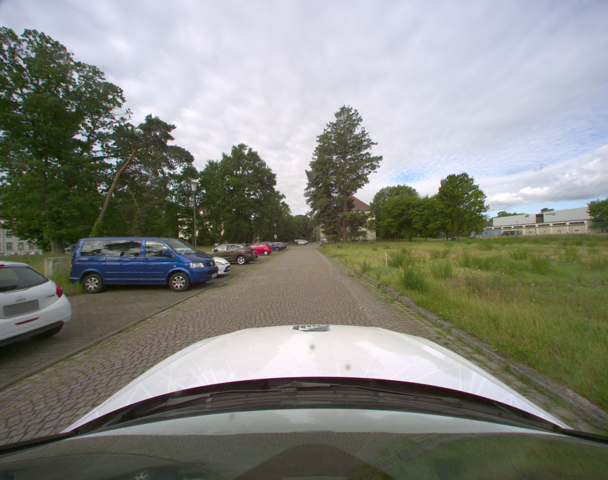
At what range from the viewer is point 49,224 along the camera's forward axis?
27.3 meters

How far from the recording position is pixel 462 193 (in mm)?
35178

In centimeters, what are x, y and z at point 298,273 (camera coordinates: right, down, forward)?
(-45, 161, 1060)

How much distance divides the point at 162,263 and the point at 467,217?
129 ft

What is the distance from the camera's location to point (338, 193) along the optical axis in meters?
55.6

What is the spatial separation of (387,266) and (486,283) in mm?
4275

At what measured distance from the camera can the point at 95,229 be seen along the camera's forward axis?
29167 mm

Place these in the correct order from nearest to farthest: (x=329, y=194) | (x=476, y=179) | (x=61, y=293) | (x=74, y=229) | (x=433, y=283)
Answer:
(x=61, y=293)
(x=433, y=283)
(x=74, y=229)
(x=476, y=179)
(x=329, y=194)

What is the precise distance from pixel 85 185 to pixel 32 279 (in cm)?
3632

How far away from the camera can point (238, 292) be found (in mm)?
7236

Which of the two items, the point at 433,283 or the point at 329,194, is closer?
the point at 433,283

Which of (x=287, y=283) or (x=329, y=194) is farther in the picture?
(x=329, y=194)

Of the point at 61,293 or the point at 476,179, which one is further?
the point at 476,179

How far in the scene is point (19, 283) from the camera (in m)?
3.58

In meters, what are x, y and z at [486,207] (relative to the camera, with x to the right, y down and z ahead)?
(28.69, -4.90, 36.67)

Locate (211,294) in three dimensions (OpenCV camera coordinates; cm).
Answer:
(-308, 177, 727)

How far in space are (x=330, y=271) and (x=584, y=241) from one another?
25601mm

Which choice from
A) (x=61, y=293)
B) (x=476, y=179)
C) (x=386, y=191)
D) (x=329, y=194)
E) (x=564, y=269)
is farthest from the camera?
(x=386, y=191)

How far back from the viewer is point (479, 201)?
35105mm

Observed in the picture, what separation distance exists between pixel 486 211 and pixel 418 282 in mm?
40341

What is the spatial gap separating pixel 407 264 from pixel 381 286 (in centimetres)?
263

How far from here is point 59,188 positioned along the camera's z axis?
28.9 m

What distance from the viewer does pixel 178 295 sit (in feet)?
24.4
